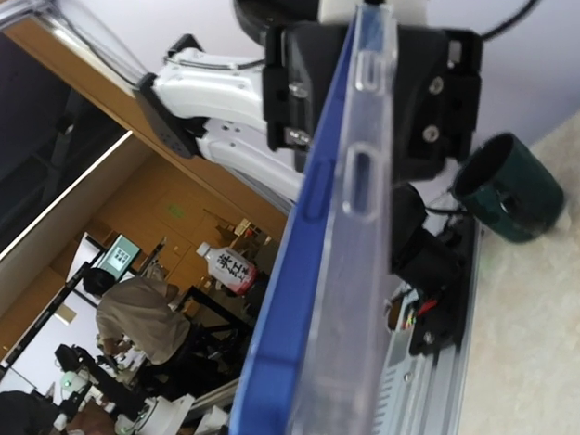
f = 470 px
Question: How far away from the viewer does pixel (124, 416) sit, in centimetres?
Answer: 100.5 cm.

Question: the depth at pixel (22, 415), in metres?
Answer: 1.009 m.

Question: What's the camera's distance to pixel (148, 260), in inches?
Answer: 137.3 in.

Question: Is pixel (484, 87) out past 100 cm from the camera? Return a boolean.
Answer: False

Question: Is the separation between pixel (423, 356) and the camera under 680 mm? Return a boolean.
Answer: True

